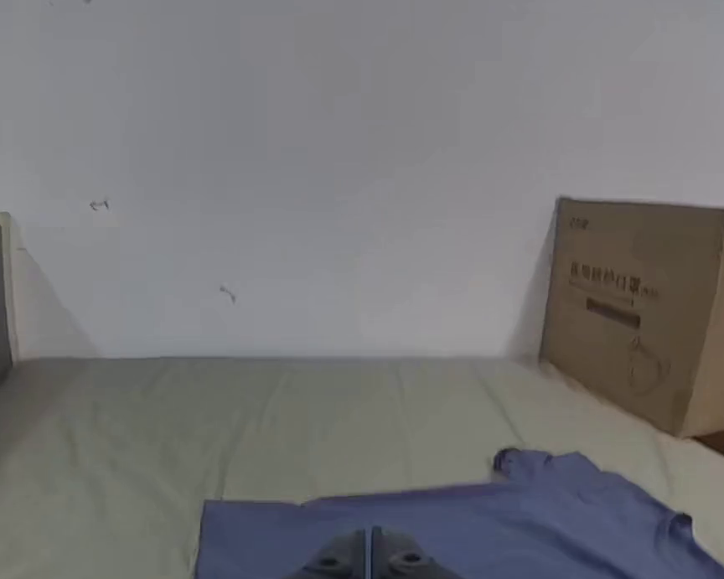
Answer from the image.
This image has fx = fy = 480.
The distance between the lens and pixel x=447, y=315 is 1307 mm.
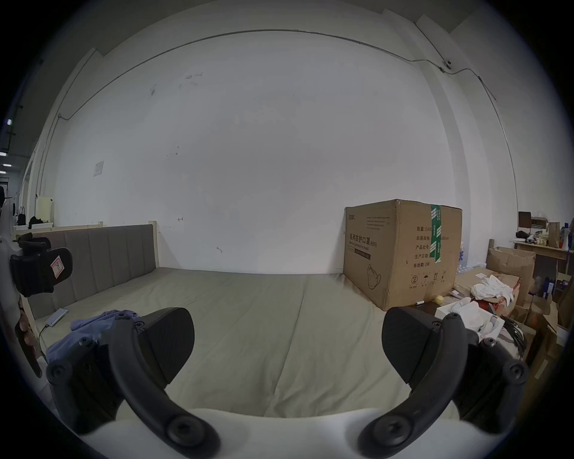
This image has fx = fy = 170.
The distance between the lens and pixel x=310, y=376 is 320 mm.
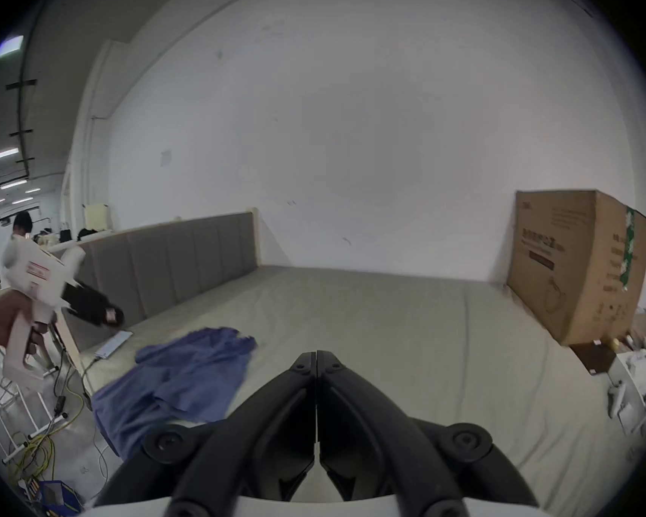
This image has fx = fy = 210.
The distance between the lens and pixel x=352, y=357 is 485 mm.
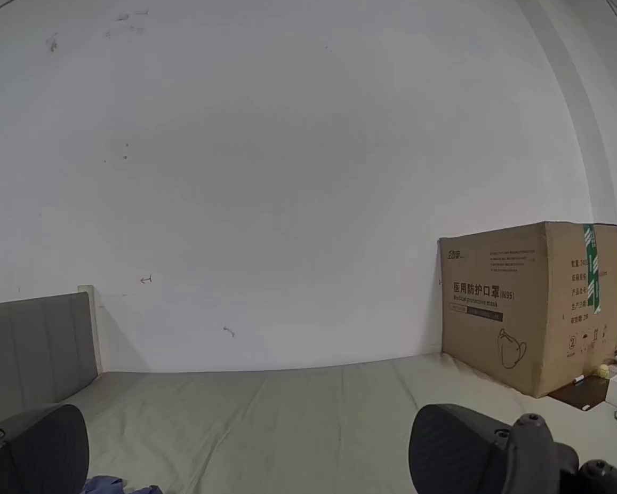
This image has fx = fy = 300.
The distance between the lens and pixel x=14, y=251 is 972 mm.
